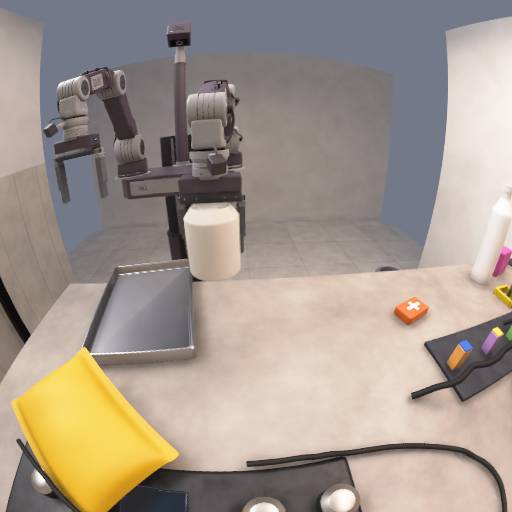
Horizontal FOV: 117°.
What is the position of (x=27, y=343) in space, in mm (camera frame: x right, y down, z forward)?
(-599, 229, 437)

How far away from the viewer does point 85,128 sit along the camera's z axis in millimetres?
433

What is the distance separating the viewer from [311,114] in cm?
319.4

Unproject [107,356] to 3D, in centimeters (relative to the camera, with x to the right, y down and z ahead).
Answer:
(-30.2, 20.5, 42.2)

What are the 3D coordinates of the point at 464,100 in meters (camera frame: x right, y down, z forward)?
(1.618, -1.207, 1.201)

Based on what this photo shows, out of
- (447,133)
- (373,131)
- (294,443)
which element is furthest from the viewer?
(373,131)

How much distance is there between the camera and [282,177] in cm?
362.0

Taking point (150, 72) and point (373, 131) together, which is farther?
point (373, 131)

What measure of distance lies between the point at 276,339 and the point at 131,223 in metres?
3.871

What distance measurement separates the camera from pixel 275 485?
0.250 metres

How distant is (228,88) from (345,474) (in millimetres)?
770

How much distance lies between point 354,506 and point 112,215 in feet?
14.245

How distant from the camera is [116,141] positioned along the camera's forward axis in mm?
776

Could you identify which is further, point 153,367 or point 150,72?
point 150,72

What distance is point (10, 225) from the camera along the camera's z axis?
106.2cm

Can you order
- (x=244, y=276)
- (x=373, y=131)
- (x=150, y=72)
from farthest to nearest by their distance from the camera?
(x=373, y=131), (x=150, y=72), (x=244, y=276)

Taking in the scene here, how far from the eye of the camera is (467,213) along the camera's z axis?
144.1cm

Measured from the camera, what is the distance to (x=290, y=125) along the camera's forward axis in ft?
10.690

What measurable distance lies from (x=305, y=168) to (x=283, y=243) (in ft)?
4.187

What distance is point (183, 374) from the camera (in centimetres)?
43.8

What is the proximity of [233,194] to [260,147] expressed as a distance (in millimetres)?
3291

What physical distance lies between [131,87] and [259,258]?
3.062m

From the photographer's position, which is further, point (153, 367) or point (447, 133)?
point (447, 133)
